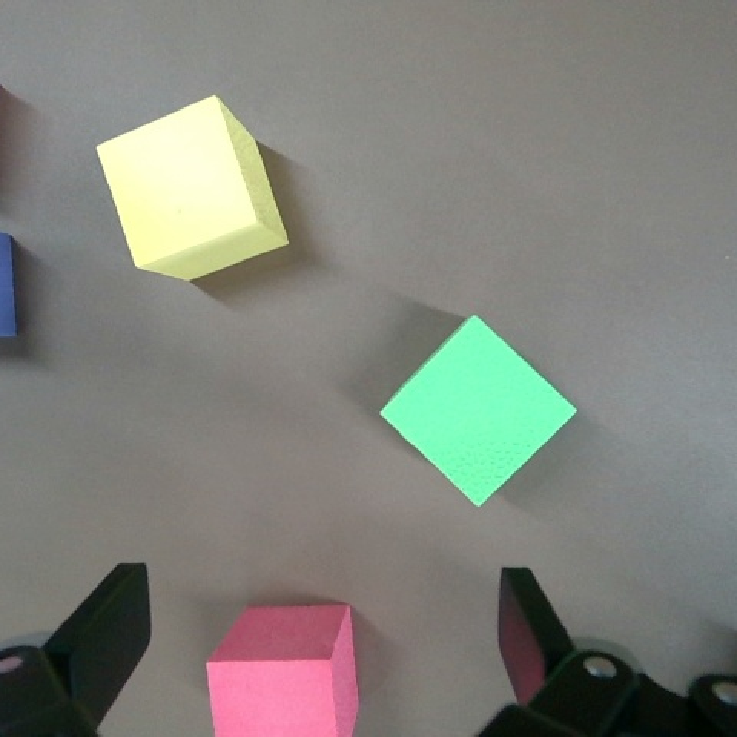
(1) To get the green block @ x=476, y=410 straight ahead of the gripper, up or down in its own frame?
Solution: up
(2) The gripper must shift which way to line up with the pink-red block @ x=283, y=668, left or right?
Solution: left
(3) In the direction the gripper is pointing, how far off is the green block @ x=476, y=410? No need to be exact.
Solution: 10 cm
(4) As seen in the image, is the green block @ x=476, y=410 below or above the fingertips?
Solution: above
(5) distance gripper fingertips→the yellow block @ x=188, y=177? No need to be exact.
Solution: 20 cm
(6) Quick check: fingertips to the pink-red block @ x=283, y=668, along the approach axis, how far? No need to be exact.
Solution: 11 cm
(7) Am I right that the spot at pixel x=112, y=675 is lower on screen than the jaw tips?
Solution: yes
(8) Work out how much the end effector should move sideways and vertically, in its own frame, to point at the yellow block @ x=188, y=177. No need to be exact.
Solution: left 7 cm / up 14 cm
